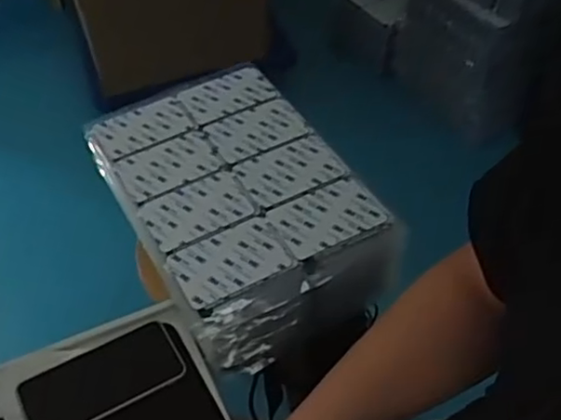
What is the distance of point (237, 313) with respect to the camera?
2.165 feet

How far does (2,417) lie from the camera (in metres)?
0.642

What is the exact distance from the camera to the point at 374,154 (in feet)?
5.795

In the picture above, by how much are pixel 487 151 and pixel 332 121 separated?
423 millimetres

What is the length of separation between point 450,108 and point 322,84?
34.3 cm

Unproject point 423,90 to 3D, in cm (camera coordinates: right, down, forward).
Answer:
(35.7, -29.8, 164.5)

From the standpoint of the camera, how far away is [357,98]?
5.800 feet

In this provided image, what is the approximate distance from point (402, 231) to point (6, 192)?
5.114 ft

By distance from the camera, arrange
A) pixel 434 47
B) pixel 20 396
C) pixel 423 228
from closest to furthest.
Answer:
pixel 20 396 < pixel 434 47 < pixel 423 228

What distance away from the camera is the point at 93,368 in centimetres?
66.4

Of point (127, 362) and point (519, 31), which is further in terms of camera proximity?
point (519, 31)

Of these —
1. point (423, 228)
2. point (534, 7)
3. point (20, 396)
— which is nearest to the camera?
point (20, 396)

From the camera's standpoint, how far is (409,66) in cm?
172.1

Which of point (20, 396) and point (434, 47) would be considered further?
point (434, 47)

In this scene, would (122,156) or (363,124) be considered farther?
(363,124)

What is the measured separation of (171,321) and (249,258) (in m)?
0.117

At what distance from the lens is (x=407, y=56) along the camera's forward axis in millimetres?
1730

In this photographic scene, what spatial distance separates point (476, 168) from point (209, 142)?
1.162 meters

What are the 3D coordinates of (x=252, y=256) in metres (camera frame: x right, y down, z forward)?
(-0.030, 0.050, 0.689)

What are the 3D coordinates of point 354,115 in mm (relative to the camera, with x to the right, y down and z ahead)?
(200, -254, 1766)

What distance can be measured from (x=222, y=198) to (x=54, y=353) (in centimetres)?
24.9

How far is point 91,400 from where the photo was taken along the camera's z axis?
25.09 inches

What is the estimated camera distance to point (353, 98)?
176.4cm
